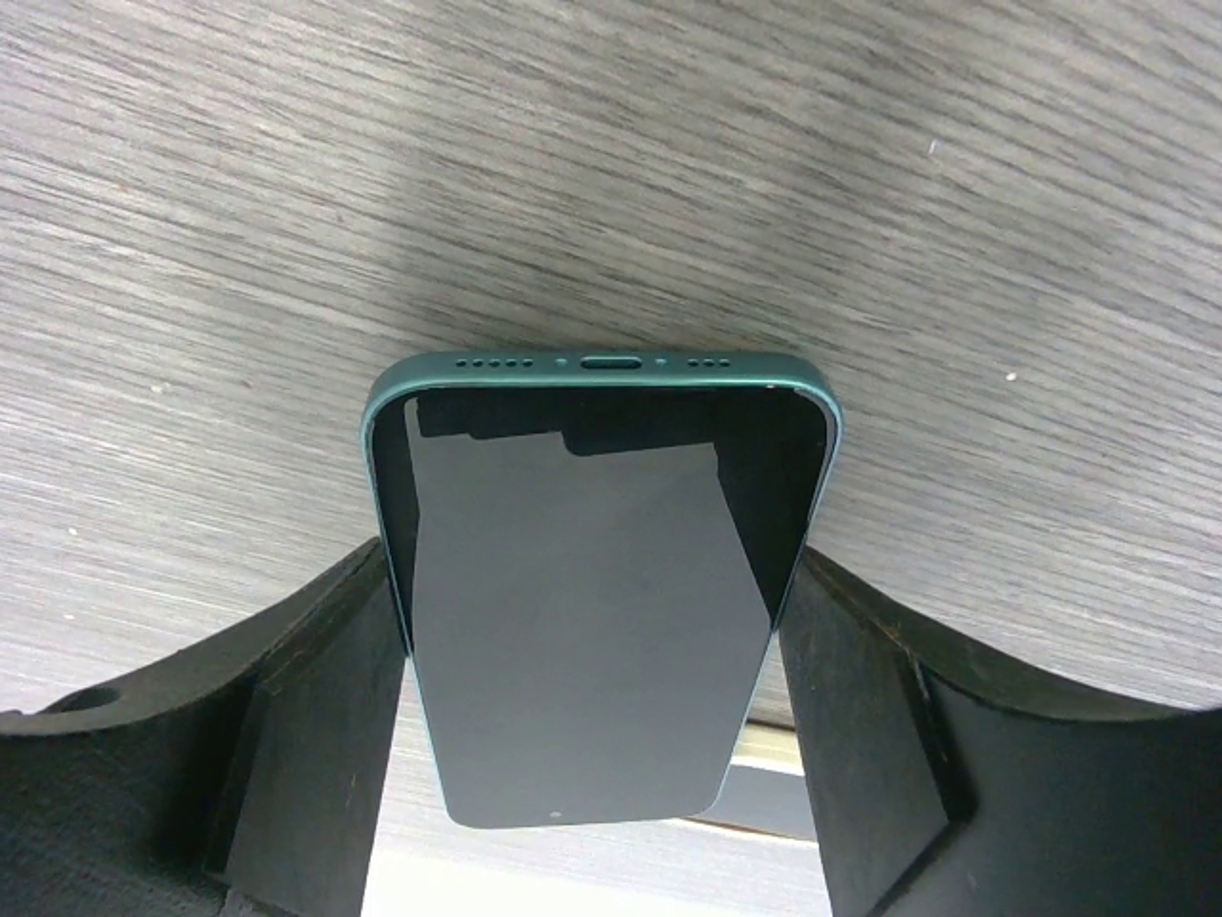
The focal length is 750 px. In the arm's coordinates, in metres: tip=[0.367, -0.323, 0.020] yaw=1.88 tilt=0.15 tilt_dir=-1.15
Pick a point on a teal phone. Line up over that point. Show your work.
Teal phone: pixel (583, 591)
Spot straight below the gripper: (595, 554)
Offset right in the picture ~ 0.000 m
Offset up in the picture ~ 0.009 m (measured parallel to the ground, though from here the point appears below the landing spot)
Picture right, in the arm's axes = (cos(yaw), sin(yaw)) = (cos(1.88), sin(1.88)) = (-0.304, 0.953)
Picture up, in the arm's axes = (-sin(yaw), cos(yaw)) = (-0.953, -0.304)
Move = offset right * picture right + offset up * picture up = 0.000 * (-0.304, 0.953) + 0.009 * (-0.953, -0.304) = (-0.009, -0.003) m
Target = tip + move = (0.367, -0.323) + (-0.009, -0.003) = (0.358, -0.326) m
Length of the move = sqrt((-0.009)**2 + (-0.003)**2) = 0.009 m
Lined up before moving (within 0.02 m)? 0.009 < 0.02, so yes
